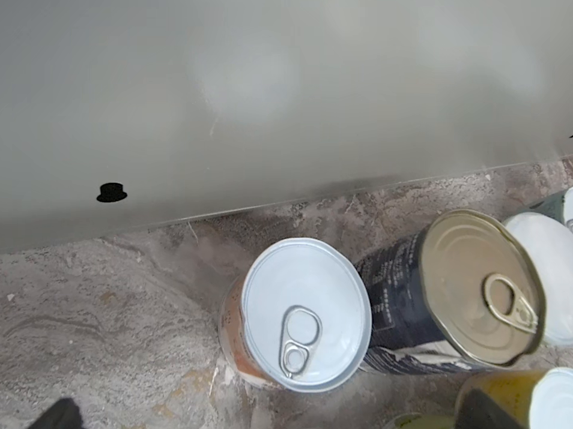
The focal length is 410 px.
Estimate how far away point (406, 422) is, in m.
0.255
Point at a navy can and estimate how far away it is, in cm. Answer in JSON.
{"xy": [451, 284], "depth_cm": 19.7}
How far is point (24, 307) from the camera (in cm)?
23.0
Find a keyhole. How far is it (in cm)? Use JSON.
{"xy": [115, 194], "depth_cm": 20.5}
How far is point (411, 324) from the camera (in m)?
0.203
